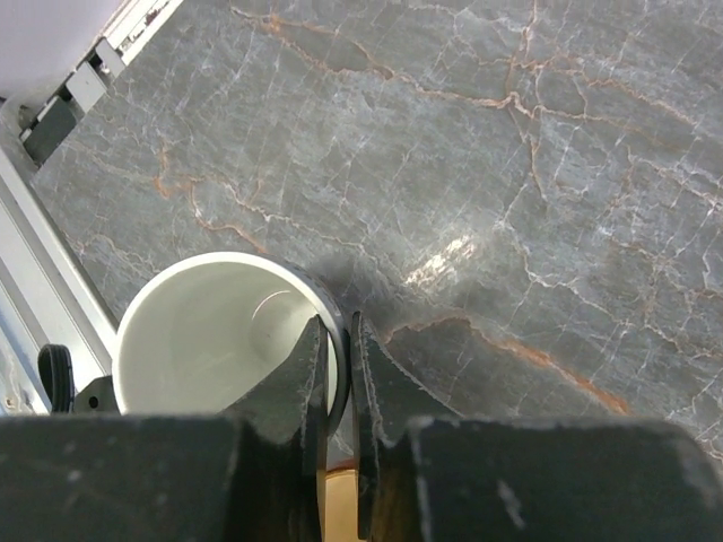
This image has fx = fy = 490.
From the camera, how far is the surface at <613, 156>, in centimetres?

19.6 centimetres.

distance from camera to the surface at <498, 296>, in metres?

I'd estimate 0.205 metres.

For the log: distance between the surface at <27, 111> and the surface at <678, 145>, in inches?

Looks like 14.5 inches.

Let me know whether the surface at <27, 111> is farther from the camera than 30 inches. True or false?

false

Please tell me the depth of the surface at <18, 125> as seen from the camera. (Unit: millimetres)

Roughly 312 millimetres.

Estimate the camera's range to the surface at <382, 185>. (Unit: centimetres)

The surface at <382, 185> sits about 22.2 centimetres away.

